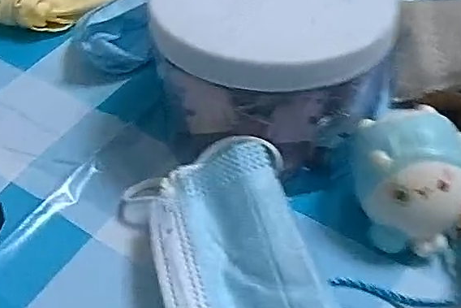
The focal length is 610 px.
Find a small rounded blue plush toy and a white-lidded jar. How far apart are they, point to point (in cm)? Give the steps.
Small rounded blue plush toy: pixel (414, 182), depth ≈ 21.6 cm
White-lidded jar: pixel (274, 35), depth ≈ 21.0 cm
Difference in the image plane ≈ 7.3 cm
Depth difference = 21.6 - 21.0 = 0.6 cm
Straight-line distance = √(difference in the image plane² + depth difference²) = √(7.3² + 0.6²) = 7.3 cm
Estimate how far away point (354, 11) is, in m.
0.223
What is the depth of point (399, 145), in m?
0.218
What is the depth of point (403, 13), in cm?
31.6
